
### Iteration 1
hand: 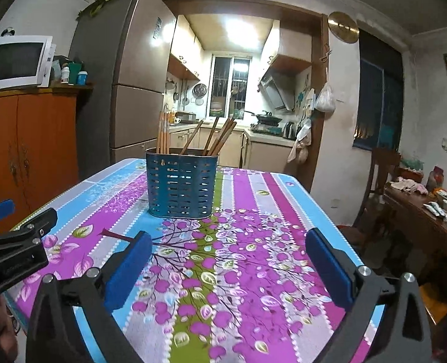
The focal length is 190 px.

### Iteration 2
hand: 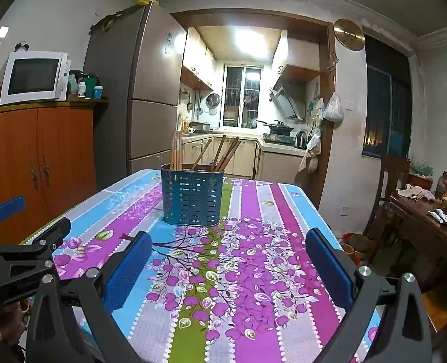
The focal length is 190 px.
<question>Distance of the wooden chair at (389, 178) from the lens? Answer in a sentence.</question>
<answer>The camera sees the wooden chair at (389, 178) at a depth of 1.344m.</answer>
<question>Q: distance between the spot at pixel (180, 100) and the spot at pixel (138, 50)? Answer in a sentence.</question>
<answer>A straight line from the spot at pixel (180, 100) to the spot at pixel (138, 50) would be 2.168m long.</answer>
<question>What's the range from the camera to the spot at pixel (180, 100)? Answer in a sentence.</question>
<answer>The camera is separated from the spot at pixel (180, 100) by 2.883m.</answer>
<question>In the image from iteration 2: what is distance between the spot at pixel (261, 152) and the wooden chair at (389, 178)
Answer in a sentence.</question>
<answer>The actual distance between the spot at pixel (261, 152) and the wooden chair at (389, 178) is close to 1.430m.</answer>
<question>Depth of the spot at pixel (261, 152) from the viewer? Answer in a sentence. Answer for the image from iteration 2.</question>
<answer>Along the camera's viewing axis, the spot at pixel (261, 152) is 1.890m out.</answer>
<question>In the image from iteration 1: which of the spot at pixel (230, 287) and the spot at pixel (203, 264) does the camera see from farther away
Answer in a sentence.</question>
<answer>Between the spot at pixel (230, 287) and the spot at pixel (203, 264), the greater distance from the camera belongs to the spot at pixel (203, 264).</answer>
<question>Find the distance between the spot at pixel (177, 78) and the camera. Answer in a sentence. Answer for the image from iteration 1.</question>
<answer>The z-distance from the camera to the spot at pixel (177, 78) is 3.033m.</answer>
